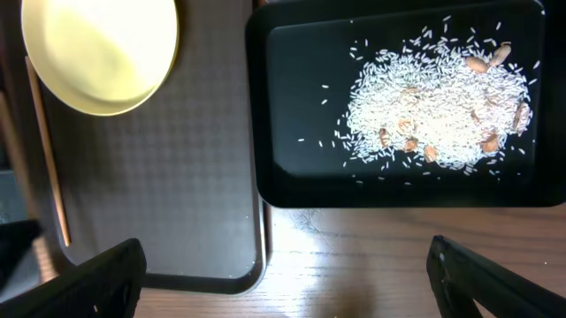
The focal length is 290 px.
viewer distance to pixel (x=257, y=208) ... 13 in
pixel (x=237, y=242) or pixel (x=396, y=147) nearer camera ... Pixel (x=396, y=147)
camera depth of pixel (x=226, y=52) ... 12 in
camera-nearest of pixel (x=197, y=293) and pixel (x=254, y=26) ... Pixel (x=254, y=26)
